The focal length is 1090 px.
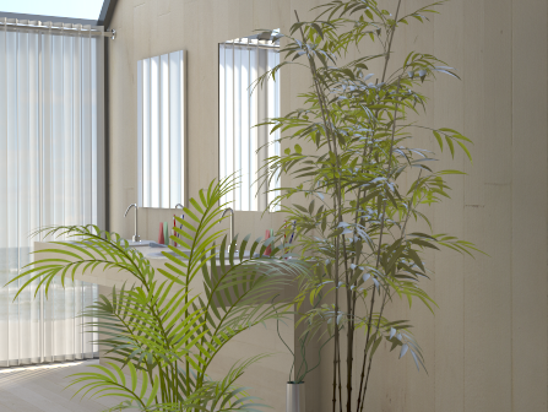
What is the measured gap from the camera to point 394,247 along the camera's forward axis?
133 inches

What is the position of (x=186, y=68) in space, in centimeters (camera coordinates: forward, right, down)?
(603, -47, -76)

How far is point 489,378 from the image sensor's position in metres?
3.82

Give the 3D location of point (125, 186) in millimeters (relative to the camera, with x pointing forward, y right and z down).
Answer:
(6841, -905, -118)

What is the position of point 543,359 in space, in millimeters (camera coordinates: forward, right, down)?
(3570, 903, 517)

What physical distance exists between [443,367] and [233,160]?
1923 mm

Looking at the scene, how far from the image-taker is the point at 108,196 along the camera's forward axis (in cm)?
710

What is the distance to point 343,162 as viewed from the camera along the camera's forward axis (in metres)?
3.59

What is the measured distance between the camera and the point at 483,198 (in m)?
3.83

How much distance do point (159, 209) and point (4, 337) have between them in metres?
1.25

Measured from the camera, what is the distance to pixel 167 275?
3176 mm

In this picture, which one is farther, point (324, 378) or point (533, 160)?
point (324, 378)

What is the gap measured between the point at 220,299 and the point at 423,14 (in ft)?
4.79

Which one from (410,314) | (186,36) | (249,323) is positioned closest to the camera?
(249,323)

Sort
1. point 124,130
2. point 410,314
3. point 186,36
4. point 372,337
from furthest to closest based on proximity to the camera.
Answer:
1. point 124,130
2. point 186,36
3. point 410,314
4. point 372,337

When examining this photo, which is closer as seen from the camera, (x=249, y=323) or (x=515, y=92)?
(x=249, y=323)

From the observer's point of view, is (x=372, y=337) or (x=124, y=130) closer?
(x=372, y=337)

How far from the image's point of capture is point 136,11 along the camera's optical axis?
6.65 m

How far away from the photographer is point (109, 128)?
278 inches

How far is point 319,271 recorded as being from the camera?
139 inches

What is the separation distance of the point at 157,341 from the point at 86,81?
393cm

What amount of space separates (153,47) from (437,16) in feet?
8.91

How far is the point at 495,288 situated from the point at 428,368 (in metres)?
0.52
